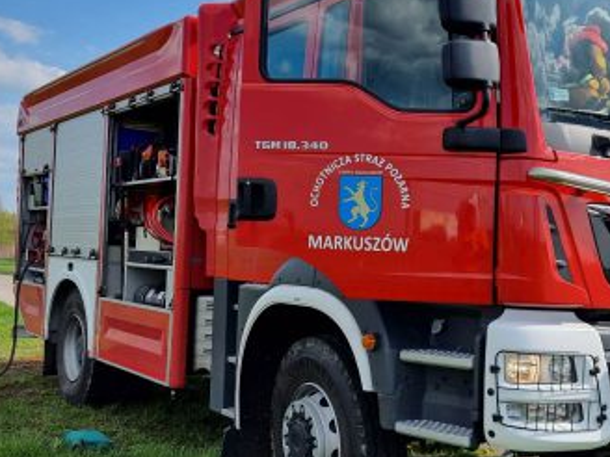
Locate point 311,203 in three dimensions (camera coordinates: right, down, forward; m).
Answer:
(0.03, -0.12, 4.39)

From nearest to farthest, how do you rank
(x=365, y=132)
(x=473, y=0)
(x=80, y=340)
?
(x=473, y=0) < (x=365, y=132) < (x=80, y=340)

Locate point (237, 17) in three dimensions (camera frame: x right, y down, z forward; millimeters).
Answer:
(-421, -1324, 5682)

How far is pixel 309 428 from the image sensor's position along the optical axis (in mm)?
4503

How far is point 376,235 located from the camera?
4049 mm

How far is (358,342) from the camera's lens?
4.09m

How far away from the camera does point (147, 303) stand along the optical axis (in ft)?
21.0

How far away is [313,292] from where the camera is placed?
171 inches

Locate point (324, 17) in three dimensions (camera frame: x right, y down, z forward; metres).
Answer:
(0.10, -1.06, 4.51)

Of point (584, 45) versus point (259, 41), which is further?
point (259, 41)

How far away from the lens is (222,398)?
17.1ft

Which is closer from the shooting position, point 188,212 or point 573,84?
point 573,84

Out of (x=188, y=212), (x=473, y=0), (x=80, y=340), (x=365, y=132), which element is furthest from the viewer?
(x=80, y=340)

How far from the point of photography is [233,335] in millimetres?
5187

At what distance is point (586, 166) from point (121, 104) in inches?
165

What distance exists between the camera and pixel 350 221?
13.7 feet

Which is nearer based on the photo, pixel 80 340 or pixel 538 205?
pixel 538 205

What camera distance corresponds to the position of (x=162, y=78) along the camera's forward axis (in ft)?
20.2

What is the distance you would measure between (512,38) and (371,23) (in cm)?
80

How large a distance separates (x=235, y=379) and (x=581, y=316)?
2.18m

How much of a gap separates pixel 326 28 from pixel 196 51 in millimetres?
1540

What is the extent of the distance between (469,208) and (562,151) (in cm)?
45

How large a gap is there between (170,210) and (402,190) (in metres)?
2.87
